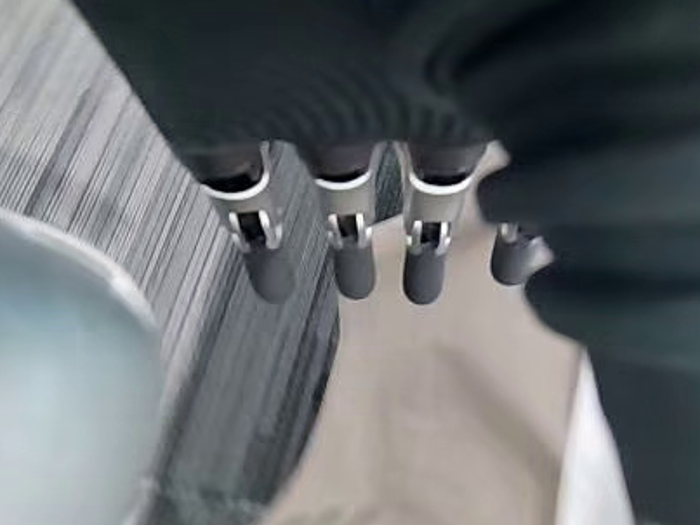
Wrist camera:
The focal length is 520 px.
Quick one: depth of point (464,108)?
1. 15 cm
2. 7 cm
2
What's the range from the camera to point (228,459)?
1. 79 cm
2. 55 cm
2
Please identify which of point (136,72) and point (242,228) is nearest the camera.
1. point (136,72)
2. point (242,228)
1
Is it more than 25 cm from the camera to point (502,237)?
1. Yes
2. No
2
Check whether point (410,84) lies at a greater depth than point (270,186).
1. No
2. Yes
1
